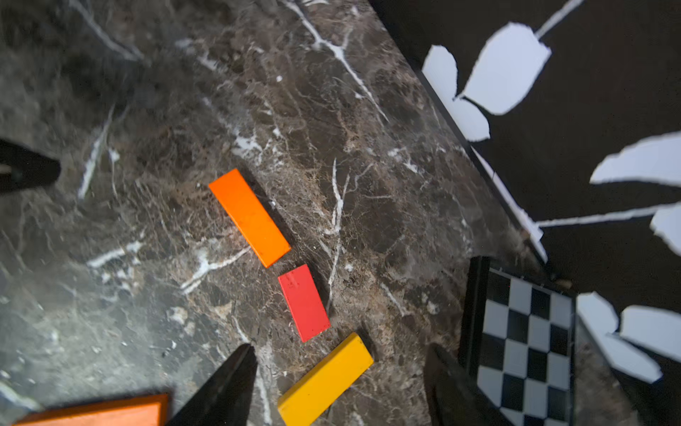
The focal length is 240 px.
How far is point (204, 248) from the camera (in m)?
0.221
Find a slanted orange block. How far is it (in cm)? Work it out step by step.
Pixel: (230, 188)
Opposite edges: (222, 176), (279, 258)
Apparent size = sqrt((279 - 222)^2 + (258 - 176)^2) = 100 px
Real size ≈ 8.9 cm
Distance from the camera = focal length * real size / apparent size = 240 * 8.9 / 100 = 21.4 cm
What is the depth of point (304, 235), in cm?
25.0
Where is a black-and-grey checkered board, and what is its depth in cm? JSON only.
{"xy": [523, 370], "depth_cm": 26.3}
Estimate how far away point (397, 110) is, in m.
0.308
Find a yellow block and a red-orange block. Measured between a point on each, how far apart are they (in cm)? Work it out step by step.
Yellow block: at (317, 389), depth ≈ 21.6 cm
Red-orange block: at (299, 289), depth ≈ 22.5 cm
Gap across the image ≈ 8.4 cm
Depth gap = 22.5 - 21.6 = 0.9 cm
Total distance = sqrt(gap across the image^2 + depth gap^2) = sqrt(8.4^2 + 0.9^2) = 8.4 cm
